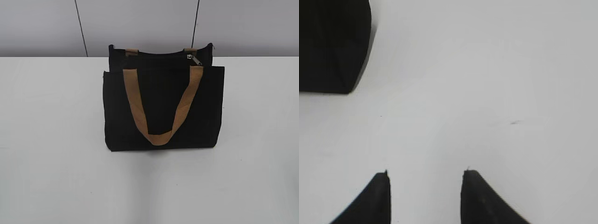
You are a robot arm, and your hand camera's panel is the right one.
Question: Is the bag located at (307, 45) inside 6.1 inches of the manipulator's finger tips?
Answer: no

